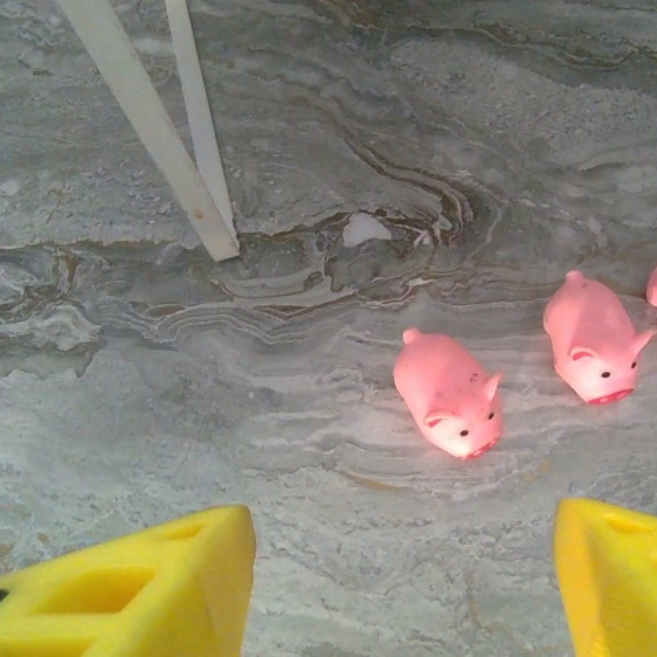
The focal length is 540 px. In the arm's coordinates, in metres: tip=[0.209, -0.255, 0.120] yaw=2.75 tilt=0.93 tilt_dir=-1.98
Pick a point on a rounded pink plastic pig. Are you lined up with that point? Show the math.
Rounded pink plastic pig: at (449, 396)
Spot straight below the gripper: (395, 570)
Gap right in the picture ~ 0.019 m
Gap up in the picture ~ 0.053 m
Picture right, in the arm's axes = (cos(yaw), sin(yaw)) = (cos(2.75), sin(2.75)) = (-0.924, 0.382)
Picture up, in the arm's axes = (-sin(yaw), cos(yaw)) = (-0.382, -0.924)
Move = gap right * picture right + gap up * picture up = 0.019 * (-0.924, 0.382) + 0.053 * (-0.382, -0.924) = (-0.038, -0.042) m
Target = tip + move = (0.209, -0.255) + (-0.038, -0.042) = (0.171, -0.297) m
Length of the move = sqrt((-0.038)**2 + (-0.042)**2) = 0.057 m
Lined up (within 0.02 m)? 0.057 >= 0.02, so no
